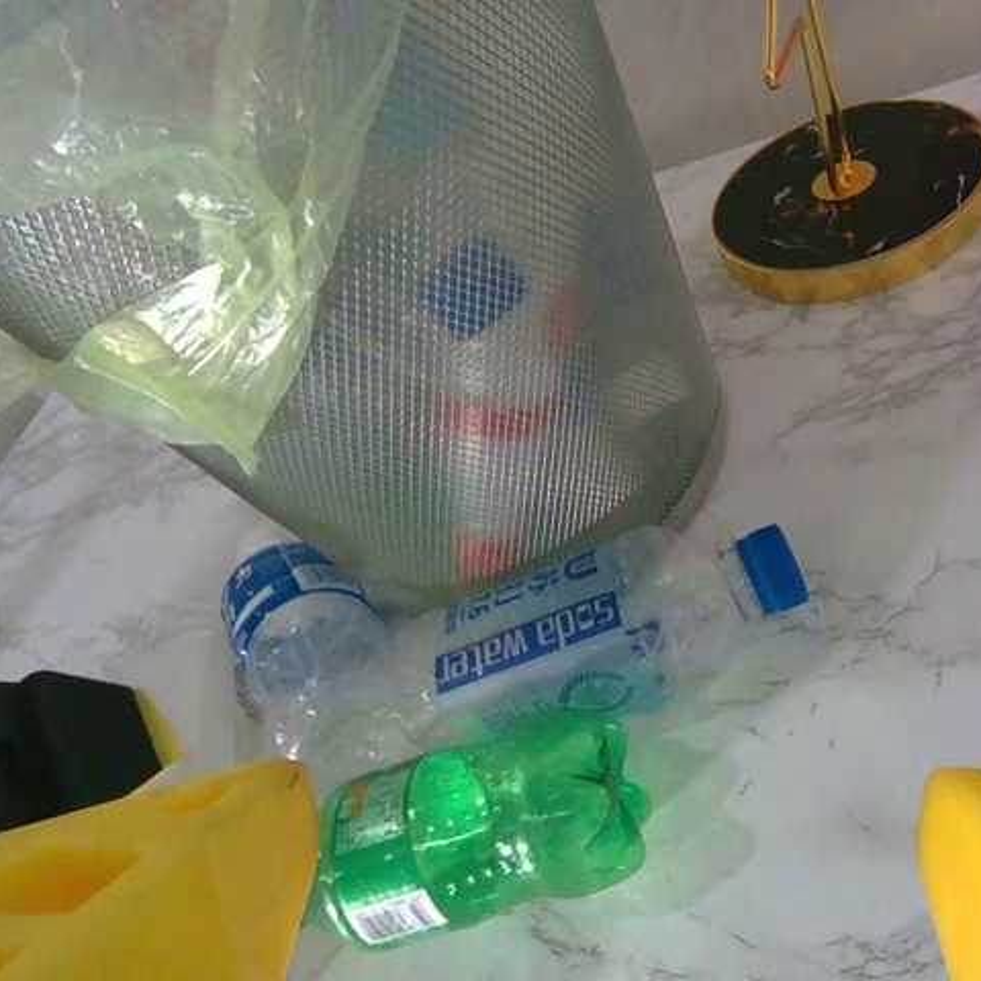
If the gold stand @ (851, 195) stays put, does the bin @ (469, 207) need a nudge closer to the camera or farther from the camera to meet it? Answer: Farther.
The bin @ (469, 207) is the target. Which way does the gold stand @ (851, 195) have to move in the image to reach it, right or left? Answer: Left.
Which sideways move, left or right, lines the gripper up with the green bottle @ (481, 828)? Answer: Left.
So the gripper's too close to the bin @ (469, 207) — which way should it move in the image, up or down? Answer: Down.
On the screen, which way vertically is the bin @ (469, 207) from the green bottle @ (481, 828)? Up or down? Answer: Up.
